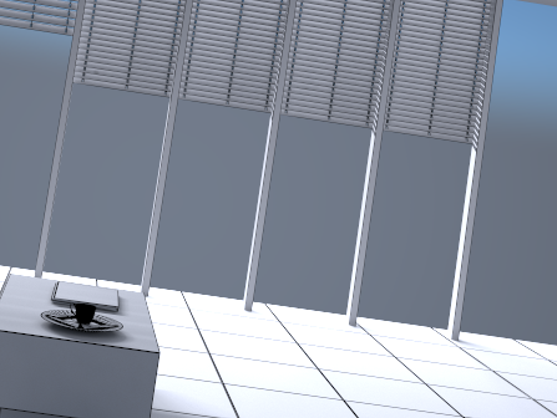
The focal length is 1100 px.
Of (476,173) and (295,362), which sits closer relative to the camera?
(295,362)

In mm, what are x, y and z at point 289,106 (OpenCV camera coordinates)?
(81, -712, 7694)

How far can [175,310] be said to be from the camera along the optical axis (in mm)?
7214

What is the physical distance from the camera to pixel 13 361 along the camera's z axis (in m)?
4.14

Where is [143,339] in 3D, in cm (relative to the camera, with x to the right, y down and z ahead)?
(-53, 50, 441)

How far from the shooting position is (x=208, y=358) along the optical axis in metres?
6.05

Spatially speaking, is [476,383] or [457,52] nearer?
[476,383]

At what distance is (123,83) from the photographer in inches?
294

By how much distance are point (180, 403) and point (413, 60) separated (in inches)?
142

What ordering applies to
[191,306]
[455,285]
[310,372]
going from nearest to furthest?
[310,372], [191,306], [455,285]

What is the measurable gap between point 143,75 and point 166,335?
6.39 ft

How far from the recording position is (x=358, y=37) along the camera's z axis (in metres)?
7.72

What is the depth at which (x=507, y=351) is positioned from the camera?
786 cm

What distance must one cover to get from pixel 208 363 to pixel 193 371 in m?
0.23

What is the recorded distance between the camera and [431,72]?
7829 mm

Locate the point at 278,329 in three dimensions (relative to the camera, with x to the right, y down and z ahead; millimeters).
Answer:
(-10, 743, 7208)

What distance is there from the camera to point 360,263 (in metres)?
7.76

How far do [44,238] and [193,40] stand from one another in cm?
168

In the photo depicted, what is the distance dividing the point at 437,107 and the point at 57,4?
2.76 meters

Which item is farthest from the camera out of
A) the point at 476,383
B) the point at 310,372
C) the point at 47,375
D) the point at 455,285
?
the point at 455,285

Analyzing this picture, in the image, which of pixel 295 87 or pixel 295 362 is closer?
pixel 295 362

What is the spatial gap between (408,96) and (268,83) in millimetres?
989

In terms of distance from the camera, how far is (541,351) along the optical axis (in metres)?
8.09
